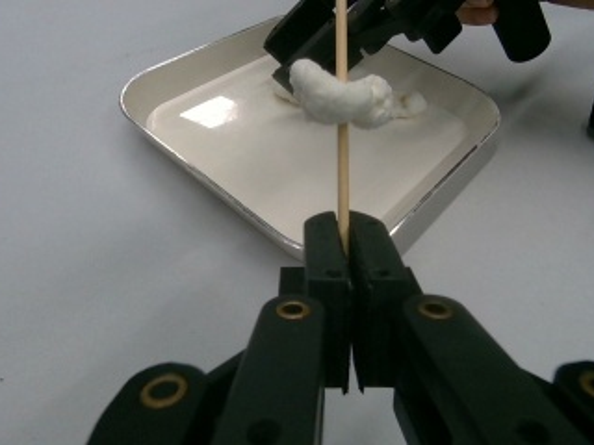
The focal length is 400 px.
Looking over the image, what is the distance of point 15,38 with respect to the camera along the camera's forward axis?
0.826 feet

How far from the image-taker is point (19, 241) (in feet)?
0.517

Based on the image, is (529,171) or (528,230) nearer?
(528,230)

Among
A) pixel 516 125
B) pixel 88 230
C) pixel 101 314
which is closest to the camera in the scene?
pixel 101 314

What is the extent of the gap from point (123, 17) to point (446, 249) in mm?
263

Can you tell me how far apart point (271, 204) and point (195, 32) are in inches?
6.47

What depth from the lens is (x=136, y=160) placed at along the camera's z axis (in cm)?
19.1

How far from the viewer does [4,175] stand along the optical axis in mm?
179

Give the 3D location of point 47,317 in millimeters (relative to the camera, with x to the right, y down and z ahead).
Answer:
(-86, 33, 139)

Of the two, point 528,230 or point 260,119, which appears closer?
point 528,230

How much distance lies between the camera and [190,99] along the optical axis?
0.220 metres

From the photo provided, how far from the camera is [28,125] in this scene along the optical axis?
0.201 metres

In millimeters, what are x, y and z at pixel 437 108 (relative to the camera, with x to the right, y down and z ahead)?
(80, -65, 230)

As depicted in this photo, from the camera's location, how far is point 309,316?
0.221ft

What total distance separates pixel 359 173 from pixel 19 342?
150 mm

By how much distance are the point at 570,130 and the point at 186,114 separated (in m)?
0.218

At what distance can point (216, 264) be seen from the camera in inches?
6.19

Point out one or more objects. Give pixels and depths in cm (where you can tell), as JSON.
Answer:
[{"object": "thin wooden skewer", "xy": [344, 165]}, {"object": "tray", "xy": [184, 119], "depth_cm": 20.9}]
